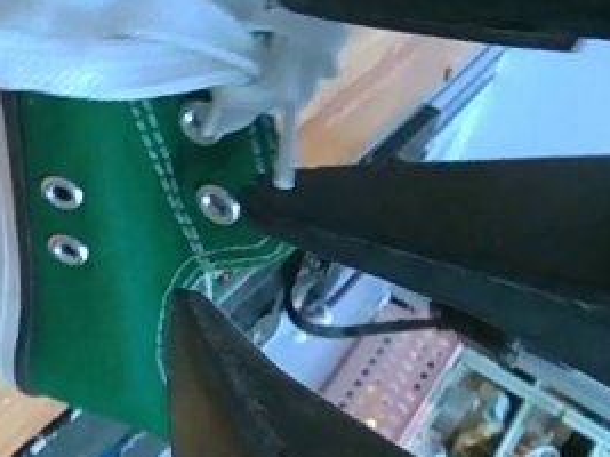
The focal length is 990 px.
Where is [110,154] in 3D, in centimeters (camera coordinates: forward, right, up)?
(18.7, -3.7, 1.4)

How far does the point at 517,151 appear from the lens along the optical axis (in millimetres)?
943

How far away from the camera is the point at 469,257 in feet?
0.539

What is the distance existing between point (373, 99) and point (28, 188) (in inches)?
15.23

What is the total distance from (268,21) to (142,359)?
100 mm

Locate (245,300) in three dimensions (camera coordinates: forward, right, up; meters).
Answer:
(0.538, -0.034, -0.038)

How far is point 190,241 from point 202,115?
1.43 inches

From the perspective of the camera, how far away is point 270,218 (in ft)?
0.572

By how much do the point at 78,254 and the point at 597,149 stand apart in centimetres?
76.5

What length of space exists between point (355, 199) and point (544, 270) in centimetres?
3.3

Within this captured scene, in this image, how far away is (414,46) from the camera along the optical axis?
23.34 inches

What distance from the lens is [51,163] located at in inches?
7.51

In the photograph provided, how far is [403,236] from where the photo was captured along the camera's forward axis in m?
0.168

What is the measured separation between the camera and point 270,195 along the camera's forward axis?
176 millimetres

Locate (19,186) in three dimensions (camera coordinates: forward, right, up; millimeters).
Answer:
(198, -59, 9)

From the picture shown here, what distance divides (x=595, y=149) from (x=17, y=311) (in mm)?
755

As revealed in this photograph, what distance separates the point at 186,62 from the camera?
0.154 meters

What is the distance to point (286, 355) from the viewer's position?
720mm
